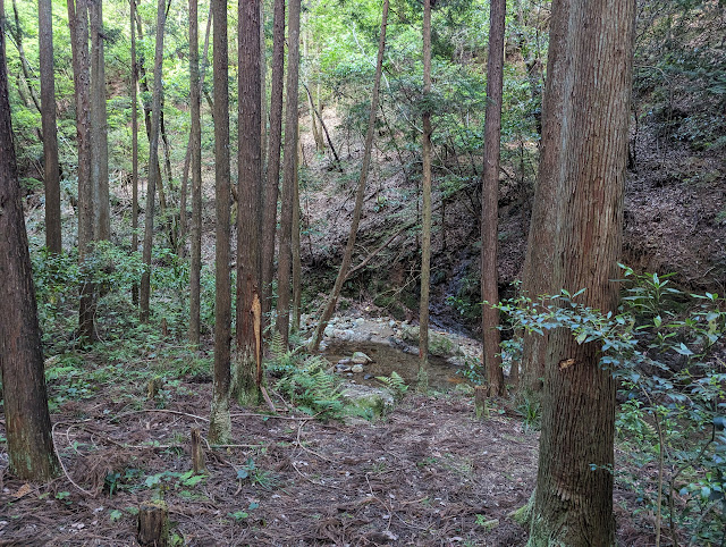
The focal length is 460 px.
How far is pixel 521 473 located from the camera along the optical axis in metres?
4.35

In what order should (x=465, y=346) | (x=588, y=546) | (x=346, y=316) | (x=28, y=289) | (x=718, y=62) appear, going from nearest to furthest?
(x=588, y=546) < (x=28, y=289) < (x=718, y=62) < (x=465, y=346) < (x=346, y=316)

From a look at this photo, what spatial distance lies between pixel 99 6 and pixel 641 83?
1253 centimetres

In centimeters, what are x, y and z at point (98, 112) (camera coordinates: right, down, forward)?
(-641, -388, 1109)

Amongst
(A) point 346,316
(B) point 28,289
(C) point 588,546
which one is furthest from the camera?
(A) point 346,316

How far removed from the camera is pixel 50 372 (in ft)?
20.6

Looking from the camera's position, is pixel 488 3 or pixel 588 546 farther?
pixel 488 3

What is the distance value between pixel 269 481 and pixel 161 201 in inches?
657

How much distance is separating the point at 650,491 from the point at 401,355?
29.3 feet

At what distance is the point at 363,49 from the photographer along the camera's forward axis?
13828mm

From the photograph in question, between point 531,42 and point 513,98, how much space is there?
1.69 meters

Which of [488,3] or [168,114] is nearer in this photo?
[488,3]

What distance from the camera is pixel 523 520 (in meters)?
3.19

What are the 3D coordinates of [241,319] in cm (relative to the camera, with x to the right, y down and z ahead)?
(-154, 58, 579)

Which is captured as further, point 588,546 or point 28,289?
point 28,289

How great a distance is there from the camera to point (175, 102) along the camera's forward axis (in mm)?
18375

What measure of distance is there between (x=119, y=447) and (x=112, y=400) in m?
1.60

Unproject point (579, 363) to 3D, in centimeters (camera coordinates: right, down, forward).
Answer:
(118, 49, 251)

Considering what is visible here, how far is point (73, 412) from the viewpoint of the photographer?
5.07 metres

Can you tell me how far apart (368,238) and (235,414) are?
11.5 m

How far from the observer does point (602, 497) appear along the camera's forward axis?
258 cm

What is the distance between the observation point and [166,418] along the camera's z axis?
17.4ft

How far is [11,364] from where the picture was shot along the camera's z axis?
3285mm
